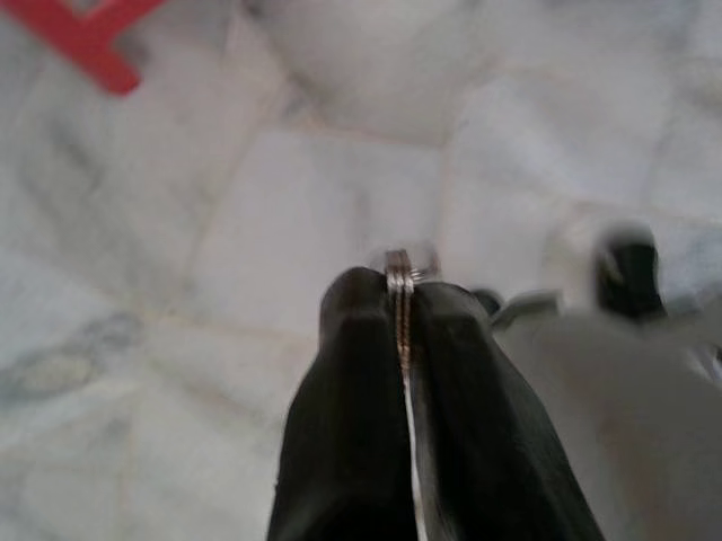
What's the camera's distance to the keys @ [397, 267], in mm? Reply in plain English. From the lens, the keys @ [397, 267] is about 96 millimeters away.
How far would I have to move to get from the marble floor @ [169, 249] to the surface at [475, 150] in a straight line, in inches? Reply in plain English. The marble floor @ [169, 249] and the surface at [475, 150] are 17.7 inches apart.
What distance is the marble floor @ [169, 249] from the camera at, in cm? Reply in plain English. The marble floor @ [169, 249] lies at roughly 65.5 centimeters from the camera.
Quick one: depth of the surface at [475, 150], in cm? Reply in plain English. Looking through the camera, the surface at [475, 150] is about 61.7 centimeters away.
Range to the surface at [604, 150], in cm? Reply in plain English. The distance between the lens and the surface at [604, 150] is 60.7 centimeters.
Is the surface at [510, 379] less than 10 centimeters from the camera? yes
